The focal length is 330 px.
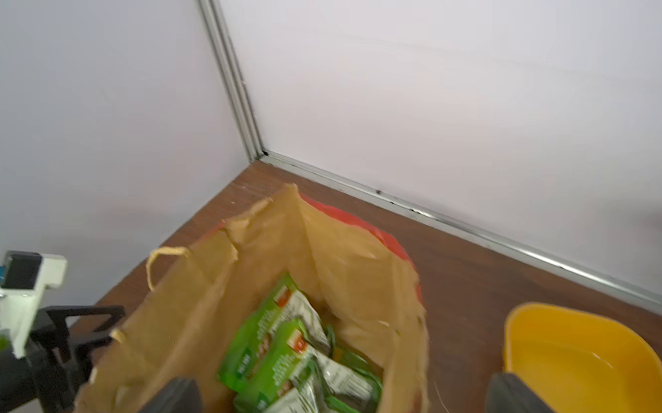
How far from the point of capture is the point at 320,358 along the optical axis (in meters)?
0.42

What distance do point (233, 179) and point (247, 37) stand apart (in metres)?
0.32

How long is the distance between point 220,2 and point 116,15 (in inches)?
6.91

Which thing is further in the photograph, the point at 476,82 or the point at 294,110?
the point at 294,110

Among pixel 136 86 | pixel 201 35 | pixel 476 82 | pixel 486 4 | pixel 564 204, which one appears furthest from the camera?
pixel 201 35

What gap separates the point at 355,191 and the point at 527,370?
397 mm

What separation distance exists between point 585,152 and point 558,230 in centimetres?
14.0

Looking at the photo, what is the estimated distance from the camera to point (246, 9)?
56.5 centimetres

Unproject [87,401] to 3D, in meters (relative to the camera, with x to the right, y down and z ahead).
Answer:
(-0.166, 0.124, 0.229)

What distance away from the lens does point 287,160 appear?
2.547 feet

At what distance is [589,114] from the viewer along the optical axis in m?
0.39

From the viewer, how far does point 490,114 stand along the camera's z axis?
0.45 m

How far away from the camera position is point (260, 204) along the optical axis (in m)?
0.33

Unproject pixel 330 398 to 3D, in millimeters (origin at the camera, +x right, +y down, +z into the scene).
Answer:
(-1, 215, 409)

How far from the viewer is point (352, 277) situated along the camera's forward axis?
39.9 centimetres

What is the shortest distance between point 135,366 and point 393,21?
459mm

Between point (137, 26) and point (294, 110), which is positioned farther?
point (294, 110)

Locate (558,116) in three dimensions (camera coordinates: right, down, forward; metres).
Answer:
(0.281, -0.105, 0.410)

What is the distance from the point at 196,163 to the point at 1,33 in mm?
344

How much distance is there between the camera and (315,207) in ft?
1.13

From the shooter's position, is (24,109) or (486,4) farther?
(24,109)

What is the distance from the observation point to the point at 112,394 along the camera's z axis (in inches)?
9.53

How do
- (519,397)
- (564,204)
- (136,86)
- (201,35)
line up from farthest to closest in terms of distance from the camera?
1. (201,35)
2. (136,86)
3. (564,204)
4. (519,397)
